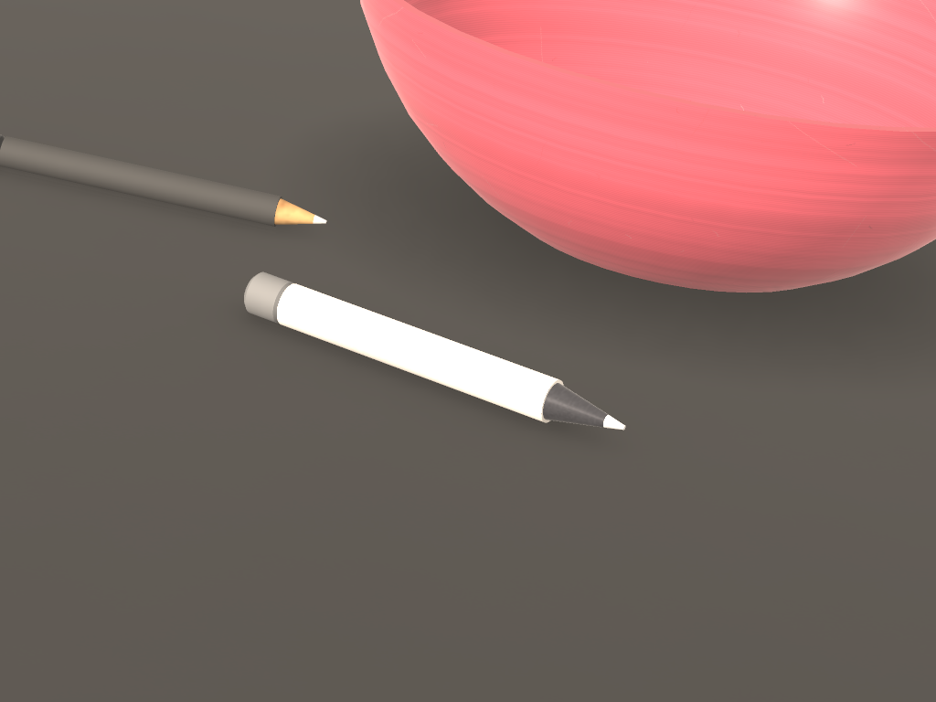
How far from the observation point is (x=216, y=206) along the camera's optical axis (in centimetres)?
75.4

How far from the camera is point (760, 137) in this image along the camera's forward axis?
702mm

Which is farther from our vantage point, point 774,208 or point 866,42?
point 866,42

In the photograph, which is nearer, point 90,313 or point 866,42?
point 90,313

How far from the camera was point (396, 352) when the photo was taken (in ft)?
2.228

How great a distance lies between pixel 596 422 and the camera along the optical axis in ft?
2.174

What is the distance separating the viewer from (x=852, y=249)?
74.1 centimetres

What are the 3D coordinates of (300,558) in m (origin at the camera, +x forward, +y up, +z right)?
(0.587, -0.038, -0.031)

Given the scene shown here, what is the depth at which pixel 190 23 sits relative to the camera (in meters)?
0.908

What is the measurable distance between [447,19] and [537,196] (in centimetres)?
10.5

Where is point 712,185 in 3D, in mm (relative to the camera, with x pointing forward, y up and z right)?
(713, 37, 55)

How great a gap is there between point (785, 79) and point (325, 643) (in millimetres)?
345

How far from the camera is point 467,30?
0.834 m

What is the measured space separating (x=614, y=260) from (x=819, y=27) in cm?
13.8

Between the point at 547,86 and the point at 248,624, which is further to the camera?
the point at 547,86

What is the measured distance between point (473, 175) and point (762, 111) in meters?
0.127

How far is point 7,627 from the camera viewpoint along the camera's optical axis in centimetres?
54.1
